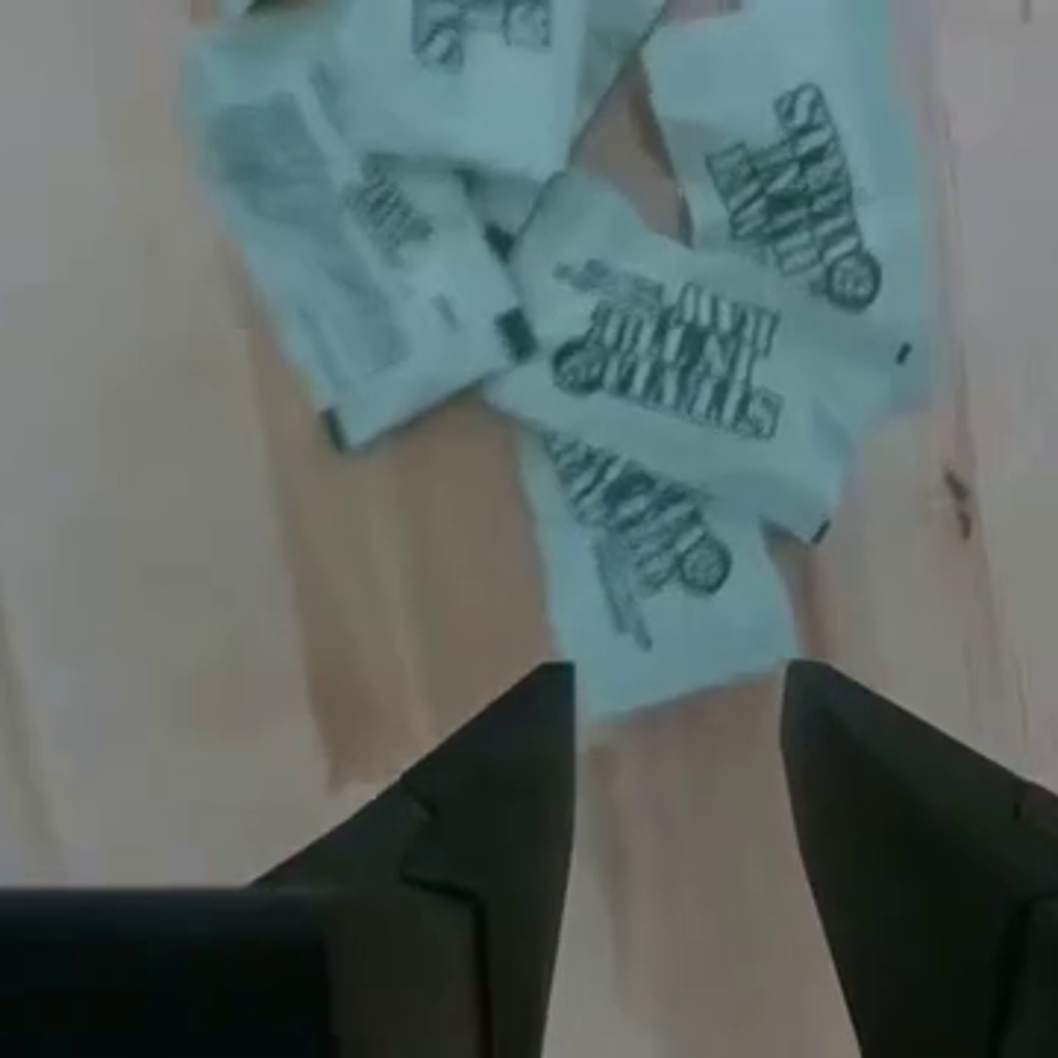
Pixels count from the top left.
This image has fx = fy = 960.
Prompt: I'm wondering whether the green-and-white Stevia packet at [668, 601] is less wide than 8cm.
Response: yep

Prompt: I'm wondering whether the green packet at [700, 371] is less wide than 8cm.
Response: yep

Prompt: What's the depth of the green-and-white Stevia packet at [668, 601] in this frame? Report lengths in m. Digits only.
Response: 0.145

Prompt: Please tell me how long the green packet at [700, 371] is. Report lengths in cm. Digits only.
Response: 5.8

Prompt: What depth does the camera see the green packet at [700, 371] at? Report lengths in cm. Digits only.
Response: 14.2

